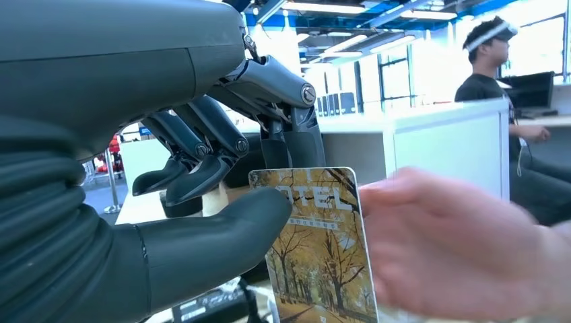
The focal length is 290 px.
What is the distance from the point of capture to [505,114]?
0.37 m

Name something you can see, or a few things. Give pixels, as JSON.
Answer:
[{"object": "key card", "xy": [320, 249]}]
